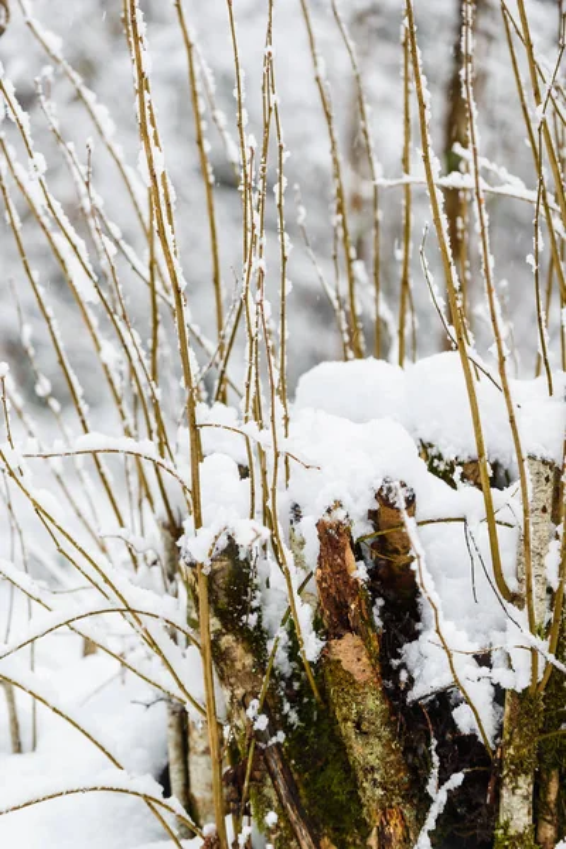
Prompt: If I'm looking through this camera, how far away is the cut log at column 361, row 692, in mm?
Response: 1102 millimeters

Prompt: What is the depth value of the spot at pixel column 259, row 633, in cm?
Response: 119.5 centimeters

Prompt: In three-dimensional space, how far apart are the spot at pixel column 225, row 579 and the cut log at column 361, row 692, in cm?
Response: 23.3 centimeters

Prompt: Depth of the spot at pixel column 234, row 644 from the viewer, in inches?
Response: 46.6 inches

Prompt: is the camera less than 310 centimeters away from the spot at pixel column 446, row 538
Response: Yes

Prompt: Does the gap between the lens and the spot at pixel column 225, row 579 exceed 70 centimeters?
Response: Yes

